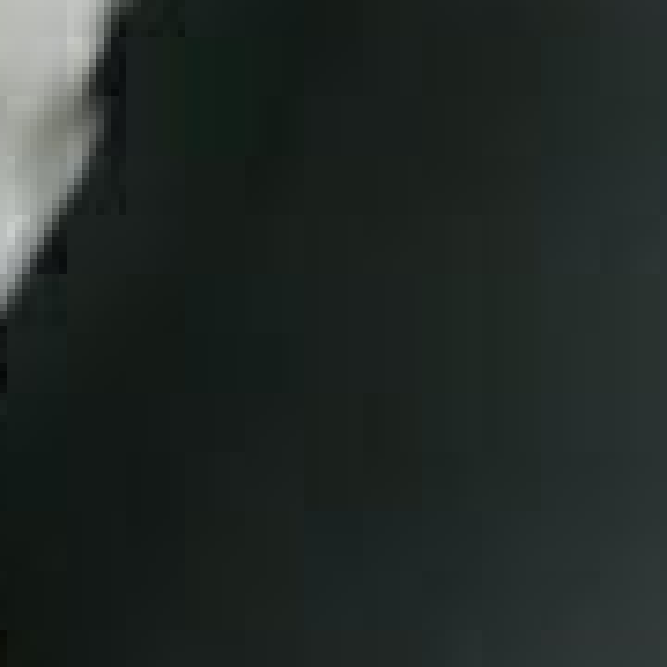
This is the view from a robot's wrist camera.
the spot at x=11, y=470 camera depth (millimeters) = 164
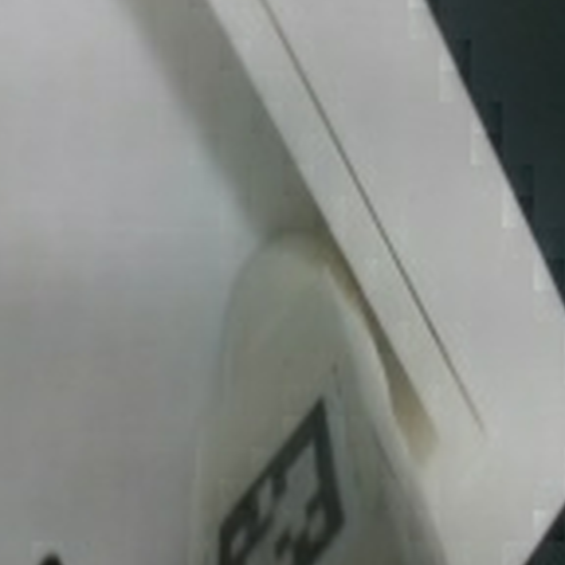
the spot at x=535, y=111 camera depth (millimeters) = 143
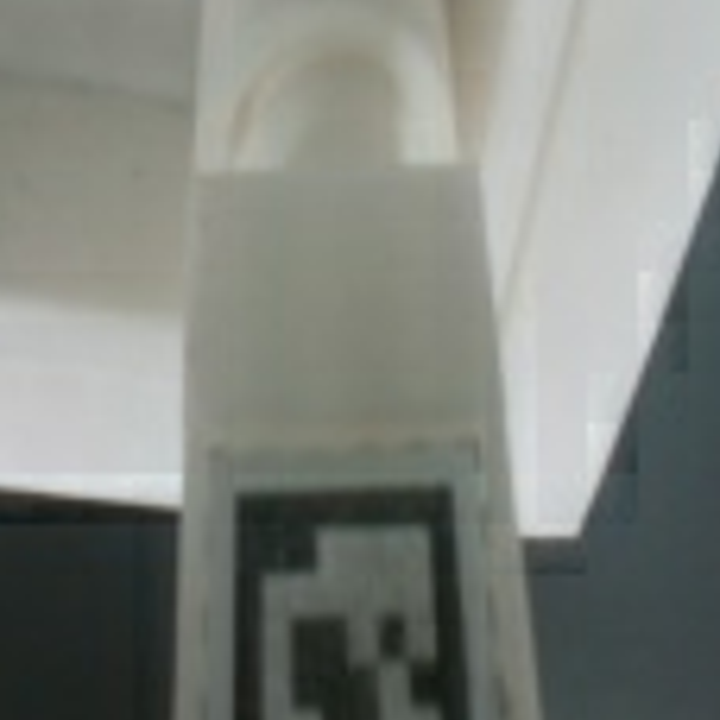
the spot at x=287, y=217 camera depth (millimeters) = 103
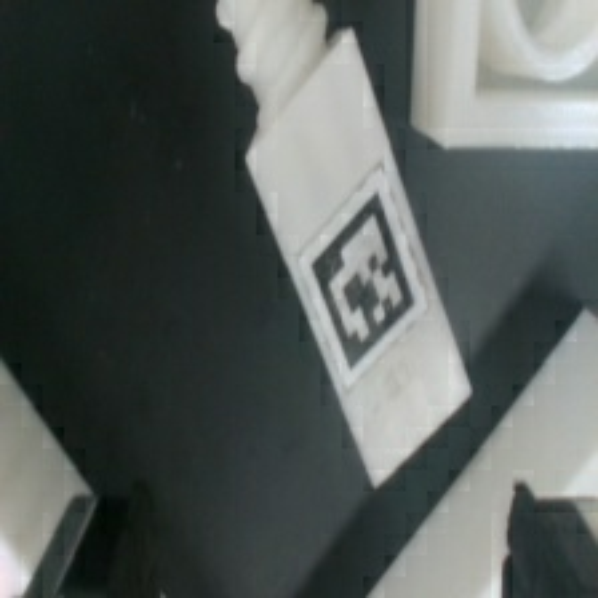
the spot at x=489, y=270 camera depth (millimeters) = 137
